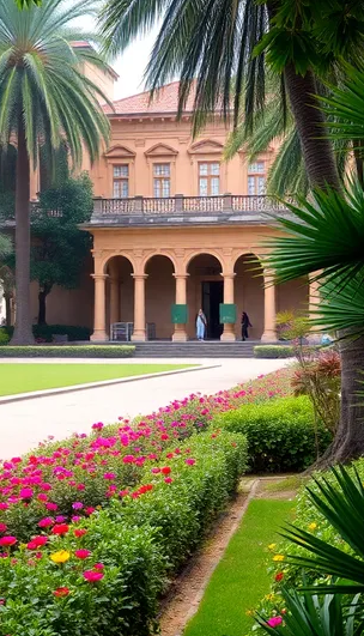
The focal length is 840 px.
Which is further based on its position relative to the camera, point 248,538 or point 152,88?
point 152,88

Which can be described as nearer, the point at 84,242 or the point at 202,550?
the point at 202,550

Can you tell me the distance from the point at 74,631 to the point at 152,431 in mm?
5415

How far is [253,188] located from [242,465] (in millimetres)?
34057

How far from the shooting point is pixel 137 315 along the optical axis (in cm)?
3931

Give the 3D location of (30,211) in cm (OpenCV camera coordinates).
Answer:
(-710, -500, 3922)

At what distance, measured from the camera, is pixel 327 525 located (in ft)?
12.8

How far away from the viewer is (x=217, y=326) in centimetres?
4282

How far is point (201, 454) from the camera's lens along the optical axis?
6.93 m

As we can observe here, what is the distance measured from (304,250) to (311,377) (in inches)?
295

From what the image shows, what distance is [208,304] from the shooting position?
4274 centimetres

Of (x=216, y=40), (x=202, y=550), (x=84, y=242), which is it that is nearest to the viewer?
(x=202, y=550)

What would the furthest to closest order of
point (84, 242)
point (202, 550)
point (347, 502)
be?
point (84, 242) > point (202, 550) > point (347, 502)

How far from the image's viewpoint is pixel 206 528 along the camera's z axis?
20.8 feet

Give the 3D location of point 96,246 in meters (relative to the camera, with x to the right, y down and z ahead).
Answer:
(-4.05, -3.41, 39.67)

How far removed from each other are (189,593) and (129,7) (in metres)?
9.78

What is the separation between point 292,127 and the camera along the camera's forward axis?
14.2 metres

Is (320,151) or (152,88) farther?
(152,88)

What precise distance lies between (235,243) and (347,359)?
30.8 m

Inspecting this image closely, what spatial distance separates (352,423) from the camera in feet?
25.8

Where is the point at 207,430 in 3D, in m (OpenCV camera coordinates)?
(0.29, 1.23, 9.35)

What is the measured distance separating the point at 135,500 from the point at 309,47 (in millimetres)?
3053

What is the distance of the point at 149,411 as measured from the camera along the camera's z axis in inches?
523
